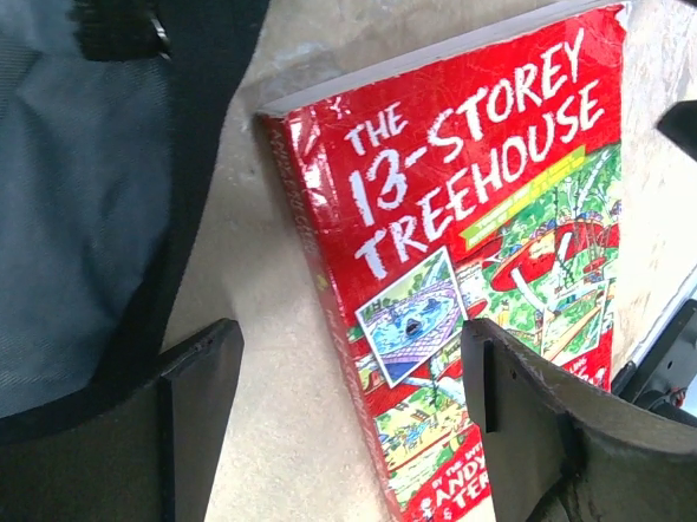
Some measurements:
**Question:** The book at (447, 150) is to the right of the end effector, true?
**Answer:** yes

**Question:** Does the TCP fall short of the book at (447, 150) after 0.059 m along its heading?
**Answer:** no

